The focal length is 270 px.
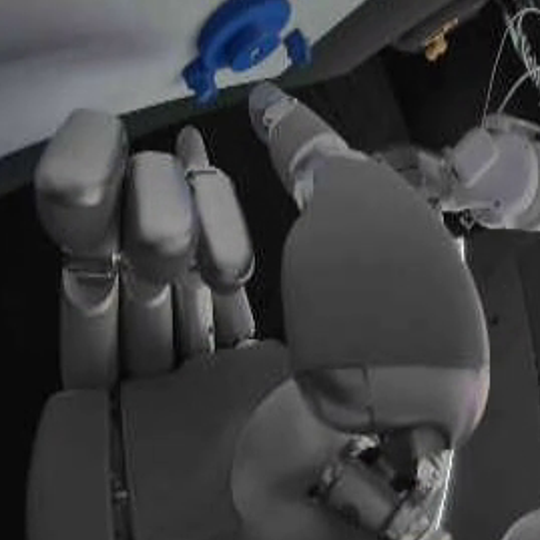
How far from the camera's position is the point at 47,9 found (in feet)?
0.167

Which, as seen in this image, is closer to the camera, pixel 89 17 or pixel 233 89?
pixel 89 17

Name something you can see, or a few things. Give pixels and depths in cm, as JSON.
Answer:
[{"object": "gear", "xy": [247, 31], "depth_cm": 11.9}]

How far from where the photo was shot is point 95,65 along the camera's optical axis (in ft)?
0.306

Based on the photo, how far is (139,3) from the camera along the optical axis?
76mm

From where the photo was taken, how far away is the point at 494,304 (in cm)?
182.4

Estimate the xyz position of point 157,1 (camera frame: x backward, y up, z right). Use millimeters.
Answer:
(-81, 86, -47)

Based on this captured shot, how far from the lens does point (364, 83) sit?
5.241ft

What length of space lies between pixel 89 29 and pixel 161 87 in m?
0.086

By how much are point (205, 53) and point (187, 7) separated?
29 millimetres

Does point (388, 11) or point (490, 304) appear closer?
point (388, 11)

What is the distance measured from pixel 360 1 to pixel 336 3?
41mm

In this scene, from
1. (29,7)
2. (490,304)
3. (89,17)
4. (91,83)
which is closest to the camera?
(29,7)

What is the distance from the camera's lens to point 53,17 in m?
0.055

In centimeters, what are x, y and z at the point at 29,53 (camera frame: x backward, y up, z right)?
(-6.0, 5.7, -8.9)

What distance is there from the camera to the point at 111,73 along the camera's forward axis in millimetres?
107

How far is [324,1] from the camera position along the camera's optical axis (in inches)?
6.26

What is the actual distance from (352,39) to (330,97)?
3.364 feet
